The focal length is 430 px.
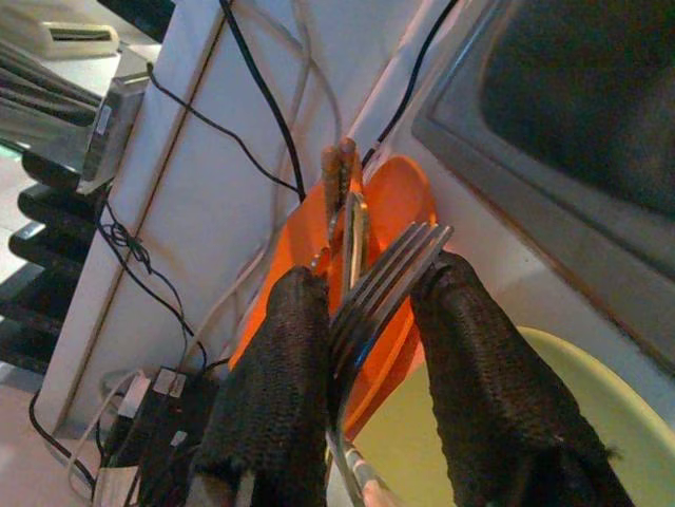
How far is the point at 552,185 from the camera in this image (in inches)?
7.65

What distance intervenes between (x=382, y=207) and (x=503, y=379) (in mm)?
265

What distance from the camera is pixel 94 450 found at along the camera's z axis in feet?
2.084

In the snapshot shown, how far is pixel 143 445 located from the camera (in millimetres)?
501

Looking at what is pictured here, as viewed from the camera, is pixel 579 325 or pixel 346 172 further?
pixel 346 172

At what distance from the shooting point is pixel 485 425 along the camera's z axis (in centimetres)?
6.3

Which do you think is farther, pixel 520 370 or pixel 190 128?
pixel 190 128

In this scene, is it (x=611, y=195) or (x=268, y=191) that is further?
(x=268, y=191)

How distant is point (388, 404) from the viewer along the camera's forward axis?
20.1 cm

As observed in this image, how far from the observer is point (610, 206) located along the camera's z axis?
6.25 inches

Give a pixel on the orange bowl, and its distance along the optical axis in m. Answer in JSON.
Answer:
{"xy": [406, 194], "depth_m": 0.302}

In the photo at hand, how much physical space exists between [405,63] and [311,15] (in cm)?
10.2

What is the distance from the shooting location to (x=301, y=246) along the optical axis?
386 millimetres

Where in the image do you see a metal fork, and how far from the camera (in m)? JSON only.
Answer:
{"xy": [389, 273], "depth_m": 0.097}

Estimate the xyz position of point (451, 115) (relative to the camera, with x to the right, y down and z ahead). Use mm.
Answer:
(85, -108, 329)

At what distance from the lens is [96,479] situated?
50.5 centimetres

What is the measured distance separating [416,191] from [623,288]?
17.3 centimetres

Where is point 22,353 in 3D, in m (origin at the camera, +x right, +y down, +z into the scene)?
(-0.450, 0.138, 0.602)

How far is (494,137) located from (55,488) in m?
0.698
